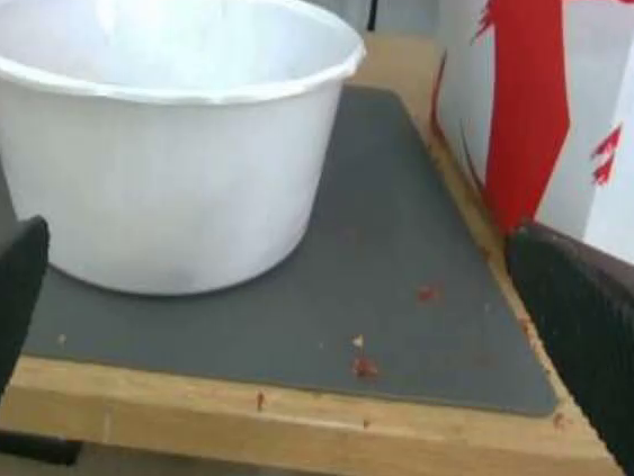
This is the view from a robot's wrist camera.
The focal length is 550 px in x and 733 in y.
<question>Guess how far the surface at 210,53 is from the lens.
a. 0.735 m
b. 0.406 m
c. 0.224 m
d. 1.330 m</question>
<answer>b</answer>
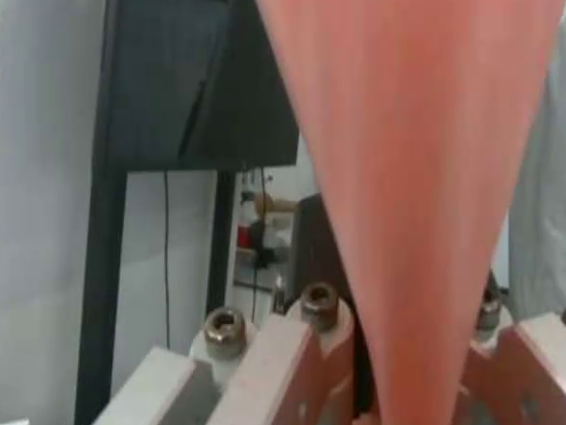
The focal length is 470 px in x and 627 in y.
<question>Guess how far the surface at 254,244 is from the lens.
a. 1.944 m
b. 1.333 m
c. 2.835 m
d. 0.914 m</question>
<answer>a</answer>
